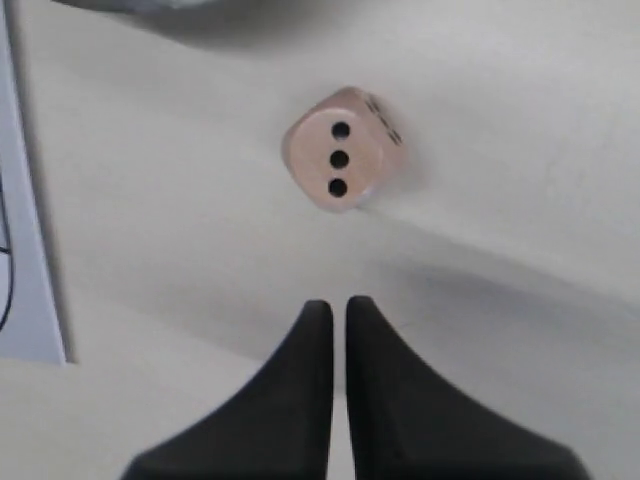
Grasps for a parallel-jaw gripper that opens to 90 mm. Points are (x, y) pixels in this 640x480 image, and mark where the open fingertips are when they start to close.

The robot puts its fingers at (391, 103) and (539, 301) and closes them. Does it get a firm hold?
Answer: No

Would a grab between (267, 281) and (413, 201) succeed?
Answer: No

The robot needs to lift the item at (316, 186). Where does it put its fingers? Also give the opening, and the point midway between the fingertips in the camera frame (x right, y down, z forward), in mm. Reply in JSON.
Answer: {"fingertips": [[290, 198], [414, 93]], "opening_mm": 53, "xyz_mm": [10, -23, 160]}

